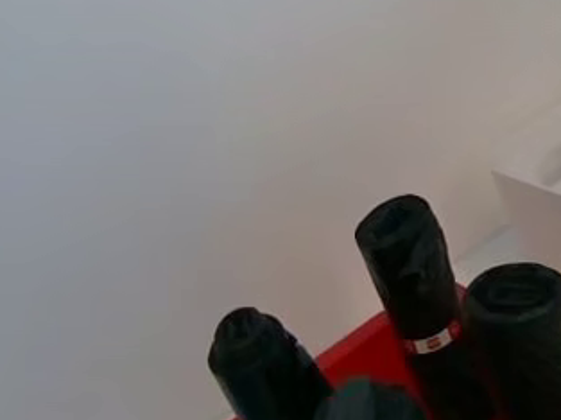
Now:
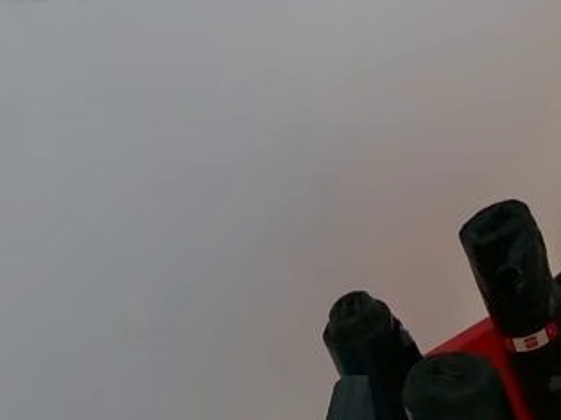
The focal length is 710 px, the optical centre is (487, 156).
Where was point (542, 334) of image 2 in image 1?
[444, 334]
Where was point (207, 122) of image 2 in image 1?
[48, 113]
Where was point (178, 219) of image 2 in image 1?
[17, 227]
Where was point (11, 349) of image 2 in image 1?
out of view
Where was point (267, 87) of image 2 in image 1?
[122, 70]
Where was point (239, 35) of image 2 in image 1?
[84, 10]
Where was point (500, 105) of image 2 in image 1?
[386, 83]
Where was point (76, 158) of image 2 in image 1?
out of view
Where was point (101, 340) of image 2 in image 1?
out of view
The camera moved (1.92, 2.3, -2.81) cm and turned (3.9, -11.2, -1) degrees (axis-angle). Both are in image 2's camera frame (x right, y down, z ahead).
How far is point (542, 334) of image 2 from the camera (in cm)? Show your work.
In image 1: (444, 334)
Lens distortion: small
With the camera's turn undone = (444, 334) rotated by (-3.9, 11.2, 1) degrees = (580, 388)
Shift in y = 388 - 334 = 54 px
Pixels from centre = 388 - 156 = 232 px
Depth = (focal length · move down - pixels from centre · move ahead) / shift = (710 · 2.3 - 232 · (-2.81)) / 54 = (1633 - (-651.92)) / 54 = 2284.92 / 54 = 42.3 cm
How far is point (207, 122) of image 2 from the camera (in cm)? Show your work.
In image 1: (48, 113)
Lens distortion: small
With the camera's turn undone = (48, 113) rotated by (-3.9, 11.2, 1) degrees = (222, 157)
Shift in y = 157 - 122 = 35 px
Pixels from centre = 157 - 156 = 1 px
Depth = (focal length · move down - pixels from centre · move ahead) / shift = (710 · 2.3 - 1 · (-2.81)) / 35 = (1633 - (-2.81)) / 35 = 1635.81 / 35 = 46.7 cm
